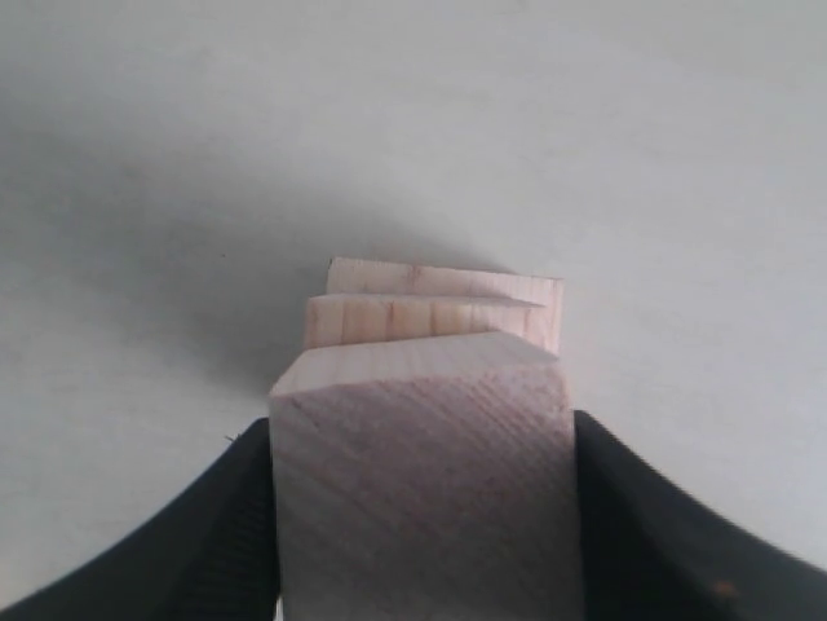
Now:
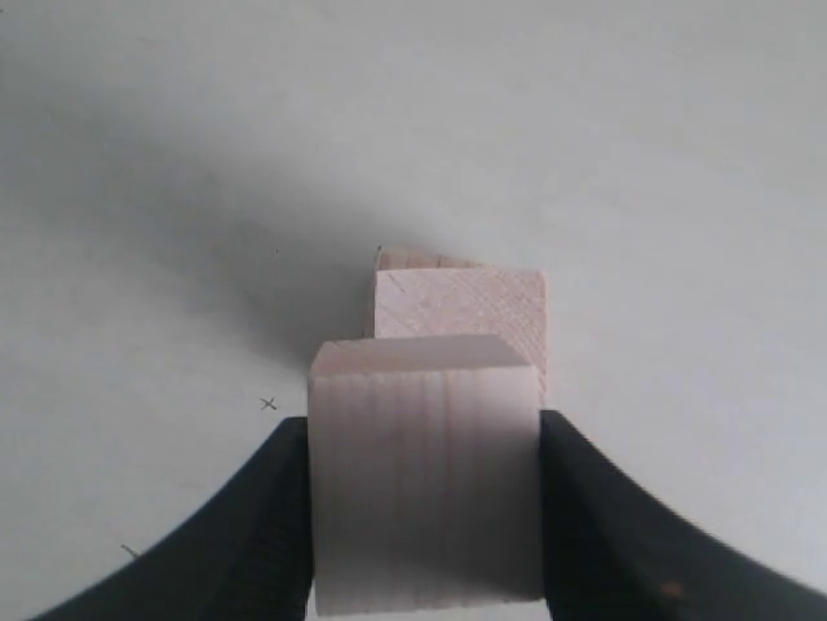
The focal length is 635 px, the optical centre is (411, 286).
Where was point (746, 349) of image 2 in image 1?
out of view
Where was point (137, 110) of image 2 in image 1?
[31, 90]
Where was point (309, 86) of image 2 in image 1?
[241, 37]
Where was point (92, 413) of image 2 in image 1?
[23, 467]
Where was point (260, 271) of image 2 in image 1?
[203, 281]
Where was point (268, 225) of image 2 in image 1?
[207, 224]
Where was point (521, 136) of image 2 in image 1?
[519, 80]
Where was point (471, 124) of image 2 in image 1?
[452, 70]
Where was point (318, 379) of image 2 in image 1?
moved
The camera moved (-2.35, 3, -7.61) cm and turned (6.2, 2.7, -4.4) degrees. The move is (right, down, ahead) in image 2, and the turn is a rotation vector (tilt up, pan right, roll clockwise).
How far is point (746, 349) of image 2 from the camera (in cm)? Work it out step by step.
Match in image 1: out of view, so can't triangulate
Depth by eye ≈ 36.4 cm
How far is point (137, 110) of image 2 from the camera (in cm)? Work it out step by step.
Match in image 1: (31, 90)
Lens distortion: small
With the camera's turn undone = (31, 90) rotated by (-6.2, -2.7, 4.4) degrees = (15, 129)
Disparity in x = 15 - 137 = -122 px
Pixels from centre = 15 - 411 = -396 px
Depth = (focal length · move right - pixels from centre · move ahead) / disparity = (635 · (-2.35) - (-396) · (-7.61)) / (-122) = (-1492.25 - 3013.56) / (-122) = -4505.81 / (-122) = 36.9 cm
